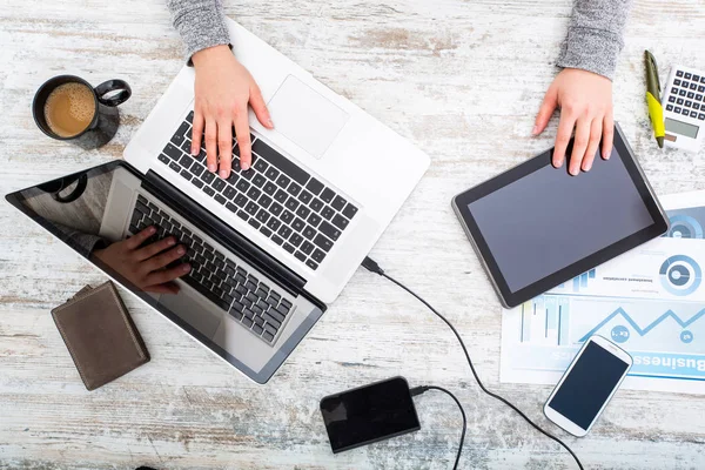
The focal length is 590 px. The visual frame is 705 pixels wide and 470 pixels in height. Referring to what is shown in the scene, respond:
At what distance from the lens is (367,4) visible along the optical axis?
3.11 ft

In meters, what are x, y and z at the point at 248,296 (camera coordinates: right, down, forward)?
(-0.16, 0.09, 0.89)

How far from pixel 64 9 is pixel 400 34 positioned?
0.55 meters

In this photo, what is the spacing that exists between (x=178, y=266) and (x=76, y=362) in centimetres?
24

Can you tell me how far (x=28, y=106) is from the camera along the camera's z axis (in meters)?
0.97

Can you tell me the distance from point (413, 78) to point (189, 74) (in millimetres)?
357

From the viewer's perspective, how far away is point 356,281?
37.1 inches

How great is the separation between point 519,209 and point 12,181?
819mm

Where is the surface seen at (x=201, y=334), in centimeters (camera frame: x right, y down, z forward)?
(-23, 15, 88)

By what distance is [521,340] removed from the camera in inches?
36.8

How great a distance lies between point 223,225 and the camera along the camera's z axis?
897 millimetres

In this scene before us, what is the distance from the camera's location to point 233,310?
88 centimetres

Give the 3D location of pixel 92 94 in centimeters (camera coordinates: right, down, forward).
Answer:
(-39, -21, 89)

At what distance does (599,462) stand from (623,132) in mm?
525

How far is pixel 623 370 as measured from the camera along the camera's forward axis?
91cm

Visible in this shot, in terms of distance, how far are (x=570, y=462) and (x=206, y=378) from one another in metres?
0.60

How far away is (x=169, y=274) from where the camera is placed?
0.87m

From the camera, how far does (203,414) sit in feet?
3.14
